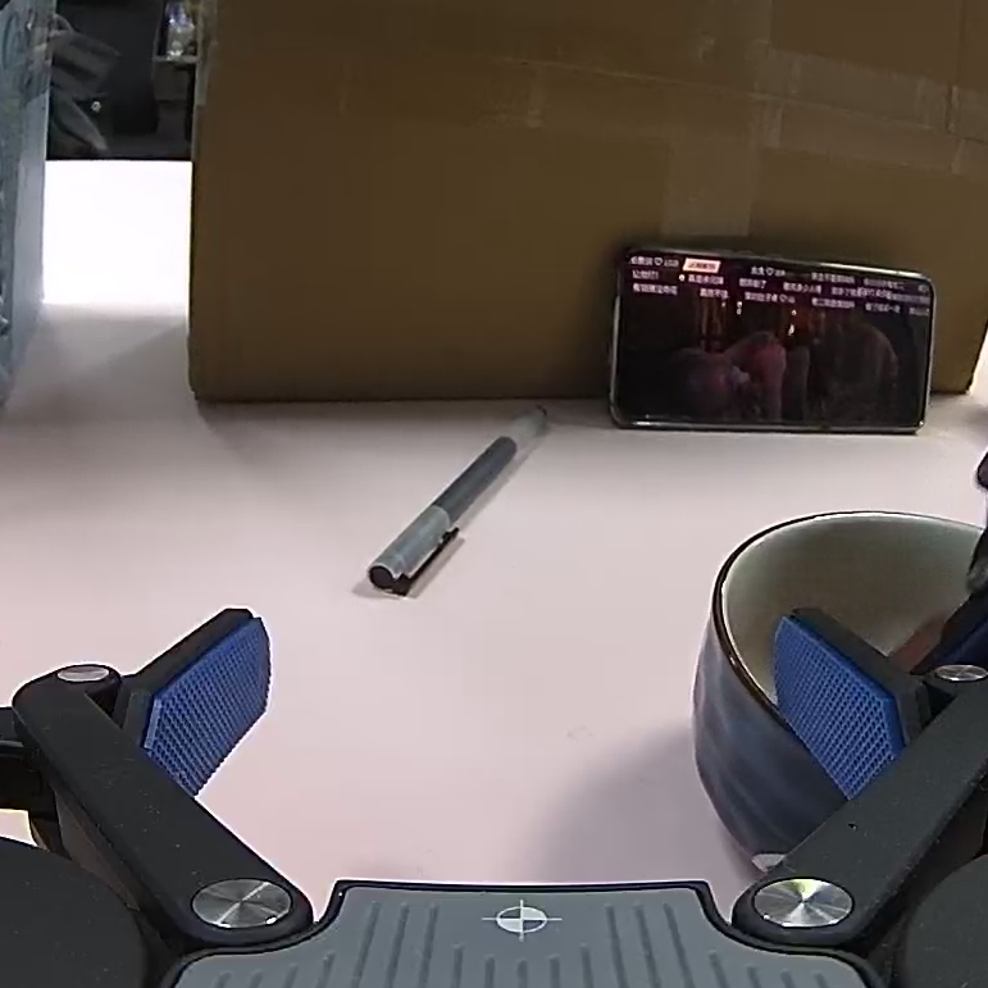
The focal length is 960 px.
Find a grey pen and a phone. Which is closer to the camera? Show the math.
Grey pen: pixel (435, 527), depth: about 28.7 cm
Phone: pixel (741, 342), depth: about 40.3 cm
Comparison: 28.7 < 40.3
Answer: grey pen
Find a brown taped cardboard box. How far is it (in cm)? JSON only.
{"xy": [535, 0], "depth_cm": 34.3}
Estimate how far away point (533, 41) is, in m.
0.349
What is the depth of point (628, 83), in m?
0.368
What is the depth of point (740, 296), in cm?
40.1
